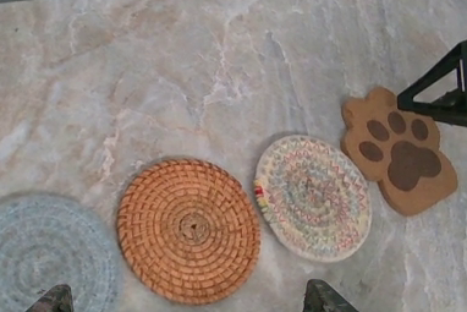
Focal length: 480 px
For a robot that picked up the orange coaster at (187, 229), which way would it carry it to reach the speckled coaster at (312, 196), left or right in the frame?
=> Right.
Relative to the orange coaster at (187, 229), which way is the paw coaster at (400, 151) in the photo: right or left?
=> Right.
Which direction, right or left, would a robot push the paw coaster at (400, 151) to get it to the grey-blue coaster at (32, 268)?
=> Left.
